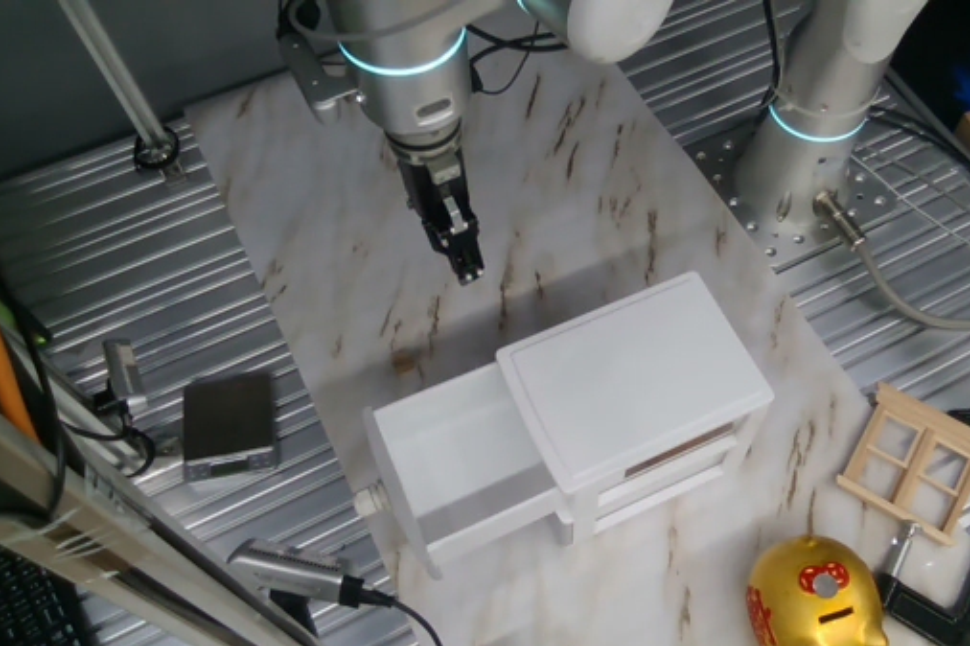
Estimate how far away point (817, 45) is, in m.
0.970
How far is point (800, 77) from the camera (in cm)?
101.5
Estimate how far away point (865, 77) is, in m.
0.993
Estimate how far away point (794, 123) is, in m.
1.070
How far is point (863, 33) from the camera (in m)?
0.918
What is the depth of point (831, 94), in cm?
101.2
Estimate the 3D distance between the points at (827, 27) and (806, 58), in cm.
5.2
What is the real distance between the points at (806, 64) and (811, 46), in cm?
2.3
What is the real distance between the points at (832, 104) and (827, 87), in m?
0.028
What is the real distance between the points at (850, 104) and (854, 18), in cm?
14.3
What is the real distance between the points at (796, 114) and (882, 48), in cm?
12.9
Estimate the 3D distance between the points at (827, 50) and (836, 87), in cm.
5.1
